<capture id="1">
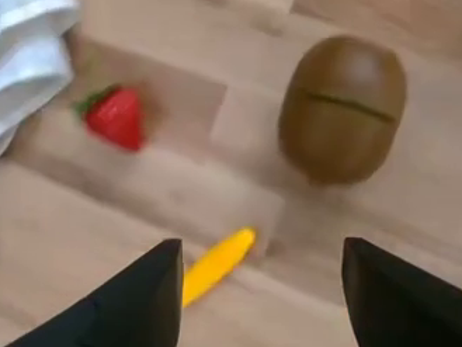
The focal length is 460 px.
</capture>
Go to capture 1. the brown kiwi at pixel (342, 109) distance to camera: 19 cm
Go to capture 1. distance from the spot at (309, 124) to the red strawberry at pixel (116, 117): 10 cm
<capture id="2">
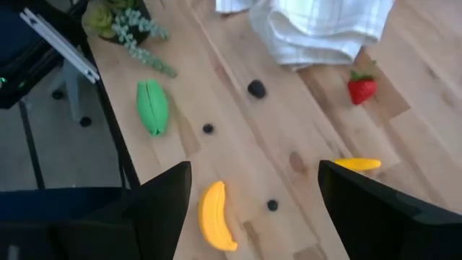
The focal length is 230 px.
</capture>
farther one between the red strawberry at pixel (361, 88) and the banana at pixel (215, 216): the banana
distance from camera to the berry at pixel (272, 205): 32 cm
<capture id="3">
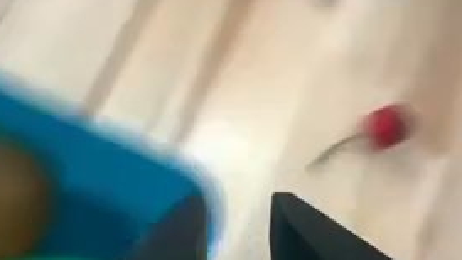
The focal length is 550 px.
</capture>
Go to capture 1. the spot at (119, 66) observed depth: 26 cm
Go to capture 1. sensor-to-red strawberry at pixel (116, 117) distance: 23 cm
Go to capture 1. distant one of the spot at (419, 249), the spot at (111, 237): the spot at (111, 237)
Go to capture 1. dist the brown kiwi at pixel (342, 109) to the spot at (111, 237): 16 cm
